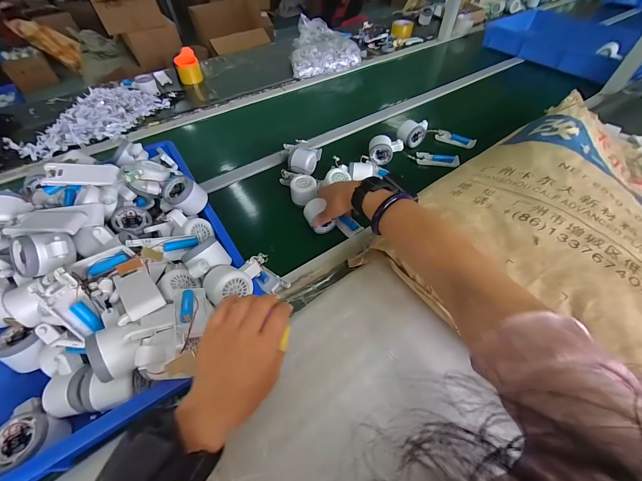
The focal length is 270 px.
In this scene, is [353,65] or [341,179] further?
[353,65]

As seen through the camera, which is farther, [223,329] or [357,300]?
[357,300]

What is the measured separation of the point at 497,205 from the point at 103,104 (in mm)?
1068

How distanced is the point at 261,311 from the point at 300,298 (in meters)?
0.19

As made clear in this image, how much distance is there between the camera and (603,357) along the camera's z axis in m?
0.19

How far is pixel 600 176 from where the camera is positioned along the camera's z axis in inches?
17.38

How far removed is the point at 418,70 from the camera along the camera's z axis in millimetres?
1398

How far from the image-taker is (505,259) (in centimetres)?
36.6

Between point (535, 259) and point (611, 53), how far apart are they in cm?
120.3

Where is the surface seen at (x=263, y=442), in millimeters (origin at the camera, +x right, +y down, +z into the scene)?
(-74, 261, 351)

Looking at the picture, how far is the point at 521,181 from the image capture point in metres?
0.45

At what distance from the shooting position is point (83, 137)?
0.76 m

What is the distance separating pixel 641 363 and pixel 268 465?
0.44 meters

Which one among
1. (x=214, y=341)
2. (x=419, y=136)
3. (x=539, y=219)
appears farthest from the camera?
(x=419, y=136)

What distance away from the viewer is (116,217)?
0.46 m

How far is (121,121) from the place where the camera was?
0.81 metres

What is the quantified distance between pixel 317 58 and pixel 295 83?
5.07 inches

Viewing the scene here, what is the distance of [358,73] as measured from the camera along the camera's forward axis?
43.03 inches

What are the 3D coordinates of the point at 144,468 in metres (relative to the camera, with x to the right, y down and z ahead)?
(-0.119, 0.154, 0.183)

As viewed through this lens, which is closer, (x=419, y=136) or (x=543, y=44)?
(x=419, y=136)

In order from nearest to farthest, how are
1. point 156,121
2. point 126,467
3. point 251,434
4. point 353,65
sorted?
point 126,467 → point 251,434 → point 156,121 → point 353,65

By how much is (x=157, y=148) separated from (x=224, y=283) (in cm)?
46.6

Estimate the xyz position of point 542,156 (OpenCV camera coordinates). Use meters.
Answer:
(0.383, -0.146, 0.473)
